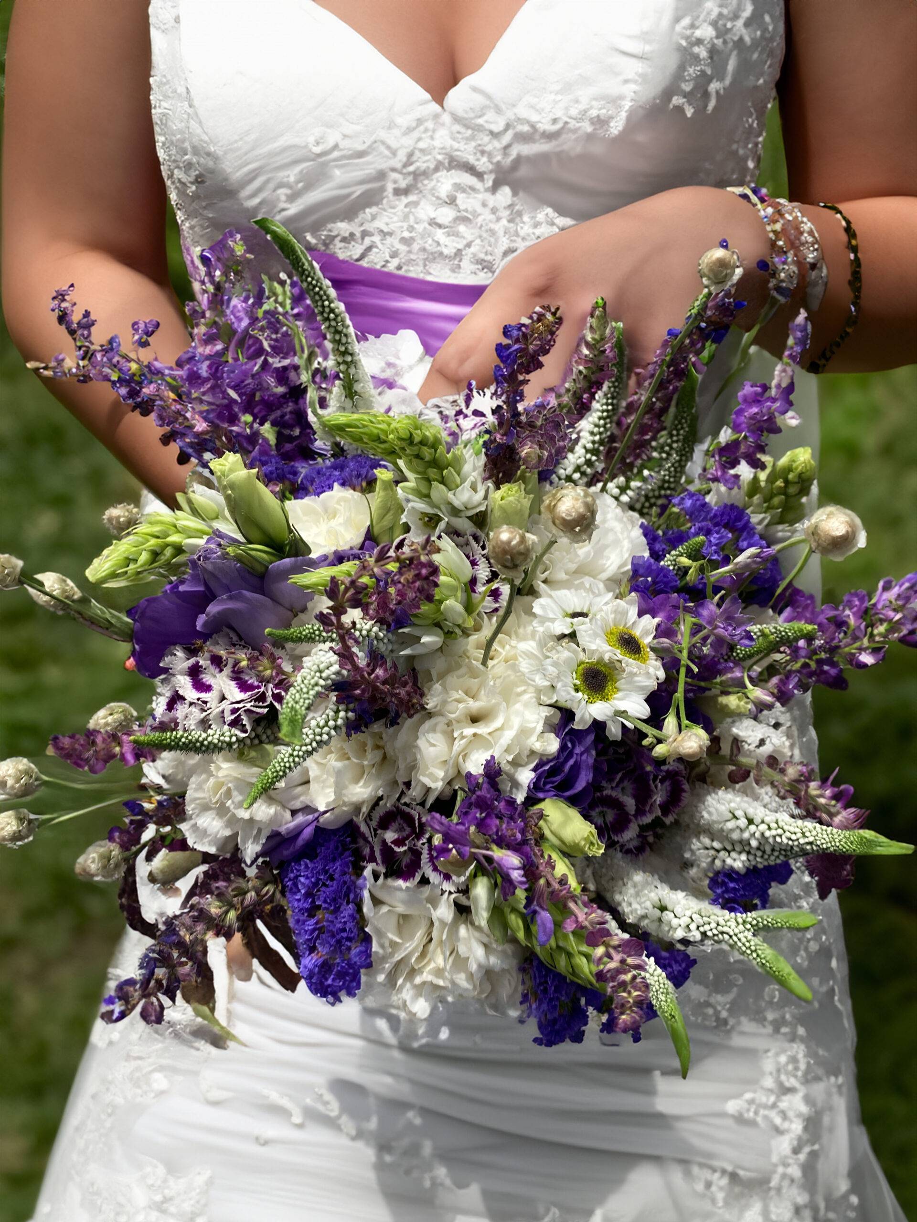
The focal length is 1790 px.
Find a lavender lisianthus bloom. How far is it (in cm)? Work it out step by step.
Pixel: (218, 605)
Edge pixels: (134, 634), (323, 561)
Apparent size = √((323 - 134)² + (634 - 561)²) = 203 px
Real size ≈ 6.6 cm
Distance = focal length · real size / apparent size = 1790 · 6.6 / 203 = 58.2 cm
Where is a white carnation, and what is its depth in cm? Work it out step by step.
Pixel: (433, 951)
Edge pixels: (363, 909), (515, 1000)
Apparent size = √((515 - 363)² + (1000 - 909)²) = 177 px
Real size ≈ 5.9 cm
Distance = focal length · real size / apparent size = 1790 · 5.9 / 177 = 59.7 cm
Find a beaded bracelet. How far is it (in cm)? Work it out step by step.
Pixel: (852, 287)
Edge pixels: (819, 373), (848, 217)
Apparent size = √((848 - 819)² + (373 - 217)²) = 159 px
Real size ≈ 6.8 cm
Distance = focal length · real size / apparent size = 1790 · 6.8 / 159 = 76.6 cm
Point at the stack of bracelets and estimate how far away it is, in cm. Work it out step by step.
Pixel: (802, 259)
Edge pixels: (761, 188), (844, 340)
Apparent size = √((844 - 761)² + (340 - 188)²) = 173 px
Real size ≈ 7.0 cm
Distance = focal length · real size / apparent size = 1790 · 7.0 / 173 = 72.4 cm
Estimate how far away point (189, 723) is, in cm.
57.4
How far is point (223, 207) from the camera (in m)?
0.798
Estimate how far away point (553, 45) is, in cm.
75.5
